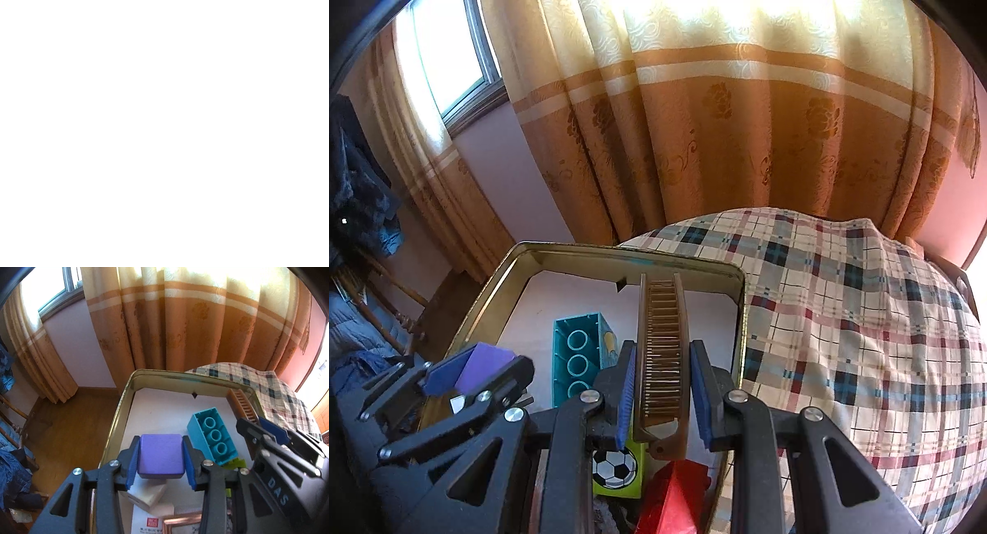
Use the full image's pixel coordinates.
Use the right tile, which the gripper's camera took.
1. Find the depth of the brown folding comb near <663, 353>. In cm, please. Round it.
approximately 11 cm
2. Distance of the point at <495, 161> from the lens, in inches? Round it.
approximately 29 in
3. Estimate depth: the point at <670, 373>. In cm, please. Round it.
approximately 11 cm
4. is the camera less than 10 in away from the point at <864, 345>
yep
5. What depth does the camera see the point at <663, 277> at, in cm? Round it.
approximately 19 cm
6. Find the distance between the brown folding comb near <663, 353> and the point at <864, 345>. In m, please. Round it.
approximately 0.17 m
